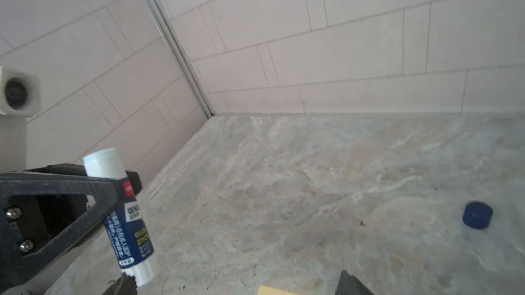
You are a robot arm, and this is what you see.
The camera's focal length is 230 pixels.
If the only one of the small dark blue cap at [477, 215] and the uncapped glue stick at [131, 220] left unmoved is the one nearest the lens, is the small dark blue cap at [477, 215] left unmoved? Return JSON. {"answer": "no"}
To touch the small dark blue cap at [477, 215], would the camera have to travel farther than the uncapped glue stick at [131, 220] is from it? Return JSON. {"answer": "yes"}
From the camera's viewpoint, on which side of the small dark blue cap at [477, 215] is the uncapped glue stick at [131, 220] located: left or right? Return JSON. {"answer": "left"}
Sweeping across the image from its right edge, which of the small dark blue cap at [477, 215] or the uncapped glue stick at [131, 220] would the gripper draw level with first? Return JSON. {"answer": "the small dark blue cap"}
